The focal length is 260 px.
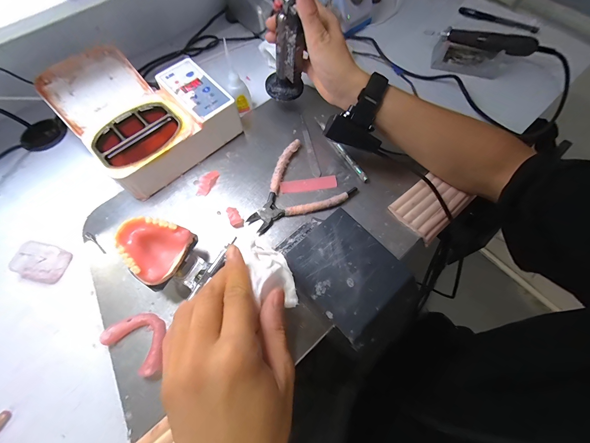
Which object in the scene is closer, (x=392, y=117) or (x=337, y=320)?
(x=337, y=320)

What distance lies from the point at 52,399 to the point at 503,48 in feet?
2.60

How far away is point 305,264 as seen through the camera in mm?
232

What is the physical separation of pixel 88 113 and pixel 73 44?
18.1 centimetres

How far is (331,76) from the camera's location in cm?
31.5

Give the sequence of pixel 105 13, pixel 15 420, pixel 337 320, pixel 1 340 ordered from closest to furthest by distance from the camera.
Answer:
pixel 337 320, pixel 15 420, pixel 1 340, pixel 105 13

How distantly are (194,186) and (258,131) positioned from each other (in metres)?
0.14

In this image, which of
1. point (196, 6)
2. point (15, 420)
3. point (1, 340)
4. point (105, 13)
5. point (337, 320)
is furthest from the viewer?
point (196, 6)

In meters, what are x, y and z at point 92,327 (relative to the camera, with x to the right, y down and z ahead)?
(-0.230, 0.121, 0.294)

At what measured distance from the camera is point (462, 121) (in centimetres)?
31.2

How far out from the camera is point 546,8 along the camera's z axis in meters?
0.64

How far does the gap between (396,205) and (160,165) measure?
0.32 metres

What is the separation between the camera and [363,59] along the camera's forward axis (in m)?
0.50

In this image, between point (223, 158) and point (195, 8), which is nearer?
point (223, 158)

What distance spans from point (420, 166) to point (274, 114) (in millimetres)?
246

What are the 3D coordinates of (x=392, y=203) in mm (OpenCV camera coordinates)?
(130, -24, 345)

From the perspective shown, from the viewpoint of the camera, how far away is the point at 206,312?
0.17 metres

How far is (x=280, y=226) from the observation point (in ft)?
1.12

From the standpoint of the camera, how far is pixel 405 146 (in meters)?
0.34

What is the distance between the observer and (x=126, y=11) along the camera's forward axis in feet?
1.49

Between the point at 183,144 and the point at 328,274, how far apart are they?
26.0 cm

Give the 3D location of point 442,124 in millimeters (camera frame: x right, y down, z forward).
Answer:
(181, -118, 316)

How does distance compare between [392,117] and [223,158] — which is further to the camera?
[223,158]
